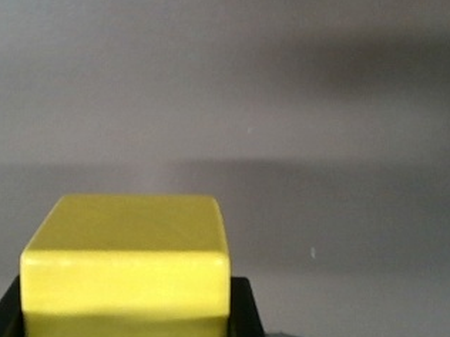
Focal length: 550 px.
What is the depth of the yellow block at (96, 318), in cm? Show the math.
Physical size ~ 4.8 cm
Edges: (24, 318), (225, 318)
Size in the image = 225 - 24 = 201 px
Distance from the camera = focal length * physical size / size in the image = 550 * 4.8 / 201 = 13.1 cm
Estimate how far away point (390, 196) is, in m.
0.252
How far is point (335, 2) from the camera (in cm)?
23.9
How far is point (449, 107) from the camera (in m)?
0.244
